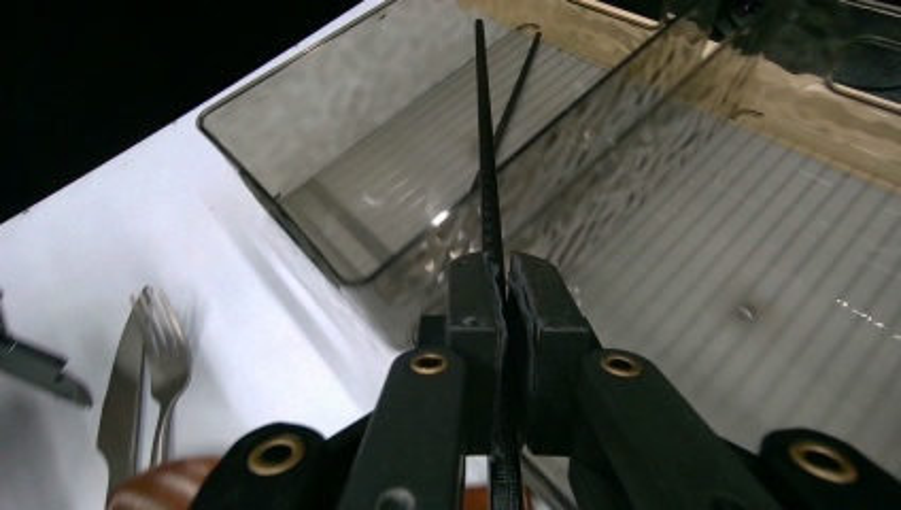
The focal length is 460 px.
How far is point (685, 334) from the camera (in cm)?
21.8
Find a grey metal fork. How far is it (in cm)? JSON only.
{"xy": [166, 349], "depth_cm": 25.9}
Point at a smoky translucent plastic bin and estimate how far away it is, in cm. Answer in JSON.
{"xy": [700, 156], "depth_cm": 27.3}
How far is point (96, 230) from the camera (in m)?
0.332
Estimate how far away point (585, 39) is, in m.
0.337
